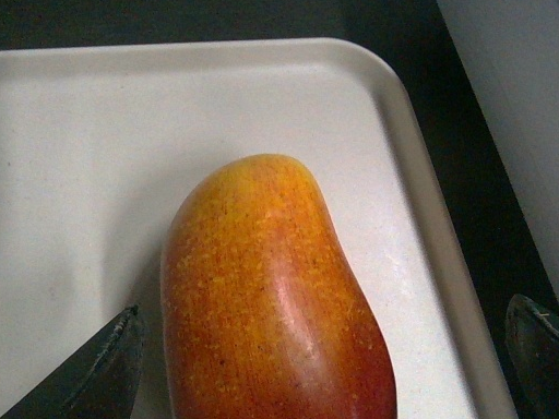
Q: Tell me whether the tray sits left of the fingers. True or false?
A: True.
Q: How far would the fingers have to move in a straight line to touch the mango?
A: 1.6 cm.
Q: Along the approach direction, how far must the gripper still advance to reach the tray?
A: 8.4 cm.
